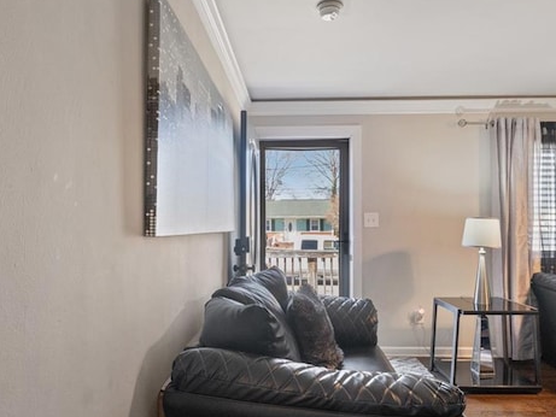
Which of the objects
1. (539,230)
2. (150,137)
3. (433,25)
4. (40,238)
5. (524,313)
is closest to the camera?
(40,238)

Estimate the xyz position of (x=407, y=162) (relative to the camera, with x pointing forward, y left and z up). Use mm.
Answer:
(3804, -1213, 435)

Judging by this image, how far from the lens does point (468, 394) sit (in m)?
2.86

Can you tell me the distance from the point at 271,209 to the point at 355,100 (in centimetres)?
130

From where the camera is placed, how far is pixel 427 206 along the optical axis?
149 inches

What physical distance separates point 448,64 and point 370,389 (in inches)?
103

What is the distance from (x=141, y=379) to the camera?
1250 mm

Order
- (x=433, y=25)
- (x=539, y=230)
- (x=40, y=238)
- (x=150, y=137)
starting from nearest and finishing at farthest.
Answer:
(x=40, y=238) → (x=150, y=137) → (x=433, y=25) → (x=539, y=230)

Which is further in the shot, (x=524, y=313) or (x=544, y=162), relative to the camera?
(x=544, y=162)

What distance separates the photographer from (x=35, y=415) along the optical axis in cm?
71

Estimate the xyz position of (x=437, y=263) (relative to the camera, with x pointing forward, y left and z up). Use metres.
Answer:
(3.74, -1.48, -0.51)

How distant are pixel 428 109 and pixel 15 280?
149 inches

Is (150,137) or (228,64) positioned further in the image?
(228,64)

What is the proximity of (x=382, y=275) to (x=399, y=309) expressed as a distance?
13.9 inches

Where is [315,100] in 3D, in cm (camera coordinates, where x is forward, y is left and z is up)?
(379, -35, 101)

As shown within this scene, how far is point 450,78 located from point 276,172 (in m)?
1.73

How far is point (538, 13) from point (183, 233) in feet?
7.52

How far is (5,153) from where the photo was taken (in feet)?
2.12

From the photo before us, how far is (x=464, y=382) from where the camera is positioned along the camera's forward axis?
299cm

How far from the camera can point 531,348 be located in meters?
3.54

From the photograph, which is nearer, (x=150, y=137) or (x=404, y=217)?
(x=150, y=137)

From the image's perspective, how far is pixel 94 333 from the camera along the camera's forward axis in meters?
0.94

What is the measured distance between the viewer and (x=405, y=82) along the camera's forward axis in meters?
3.37
